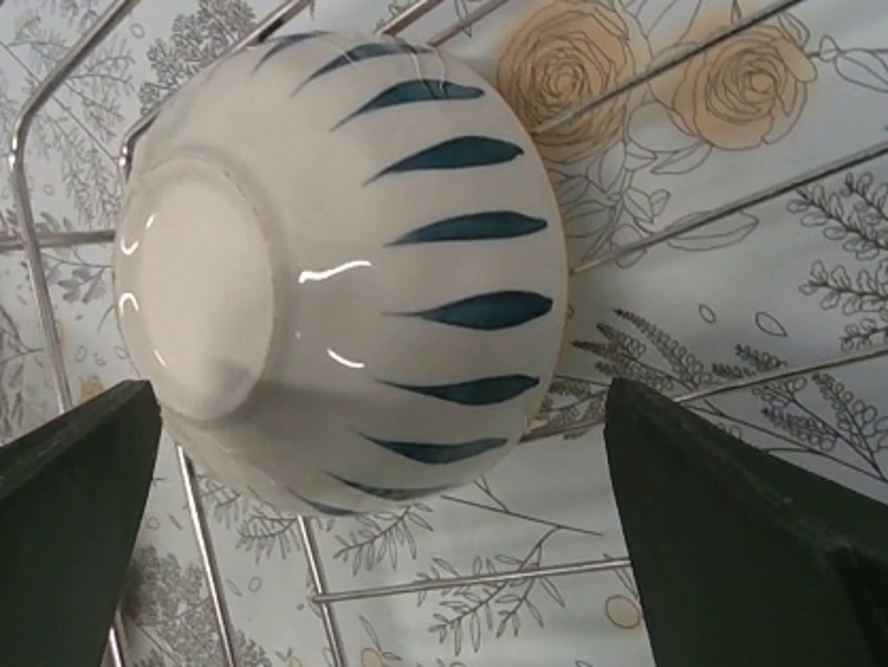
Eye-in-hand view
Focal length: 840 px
### will need to grip the white bowl @ (340, 251), how wide is it
Reply in plain English.
Edge to edge, the white bowl @ (340, 251) spans 0.094 m.

